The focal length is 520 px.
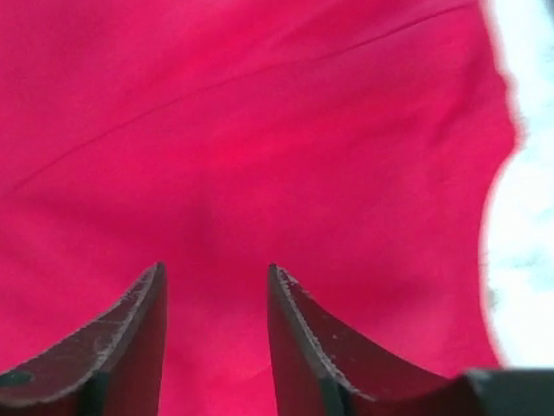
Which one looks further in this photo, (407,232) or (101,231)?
(407,232)

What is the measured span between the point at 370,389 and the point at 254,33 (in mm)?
192

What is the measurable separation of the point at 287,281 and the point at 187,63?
128mm

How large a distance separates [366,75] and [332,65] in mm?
17

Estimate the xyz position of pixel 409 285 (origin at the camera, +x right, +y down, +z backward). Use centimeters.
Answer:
(6.1, 3.6, -24.7)

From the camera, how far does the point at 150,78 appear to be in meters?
0.217

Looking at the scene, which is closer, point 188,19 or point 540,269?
point 188,19

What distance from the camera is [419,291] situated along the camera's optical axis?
24.8cm

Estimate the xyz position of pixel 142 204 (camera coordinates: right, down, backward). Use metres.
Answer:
(-0.057, -0.001, -0.215)

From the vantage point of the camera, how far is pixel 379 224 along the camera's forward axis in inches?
9.61

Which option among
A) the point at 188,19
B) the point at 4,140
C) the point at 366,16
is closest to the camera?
the point at 4,140

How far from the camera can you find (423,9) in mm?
247

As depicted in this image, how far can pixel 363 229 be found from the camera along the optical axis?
24.2 cm

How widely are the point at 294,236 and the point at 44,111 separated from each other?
0.120 m

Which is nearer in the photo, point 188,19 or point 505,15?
point 188,19

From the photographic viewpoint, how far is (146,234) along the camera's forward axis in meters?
0.216

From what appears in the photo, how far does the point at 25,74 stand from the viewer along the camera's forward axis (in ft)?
0.665

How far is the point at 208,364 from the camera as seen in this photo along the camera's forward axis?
0.220 metres

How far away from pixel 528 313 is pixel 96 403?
9.83 inches

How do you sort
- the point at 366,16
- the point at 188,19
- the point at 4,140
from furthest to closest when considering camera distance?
the point at 366,16
the point at 188,19
the point at 4,140

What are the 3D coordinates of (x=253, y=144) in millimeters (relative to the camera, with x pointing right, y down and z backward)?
(-11, -28, -229)

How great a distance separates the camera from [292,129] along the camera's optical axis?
0.234m

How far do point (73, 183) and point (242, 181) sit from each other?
0.073 meters
